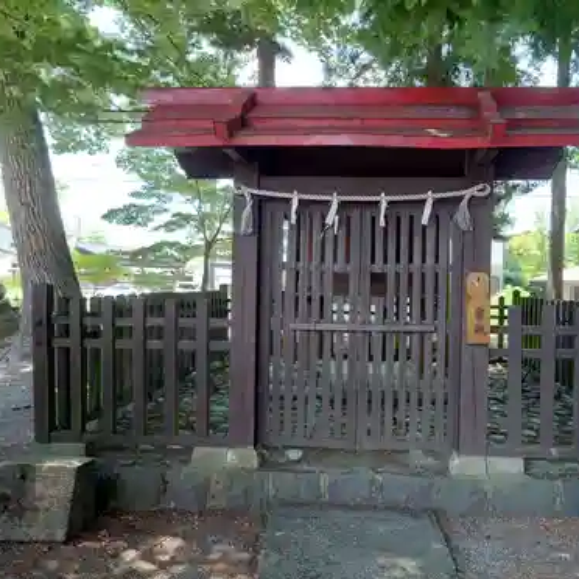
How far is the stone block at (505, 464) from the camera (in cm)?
507.0
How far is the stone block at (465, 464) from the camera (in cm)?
505.5
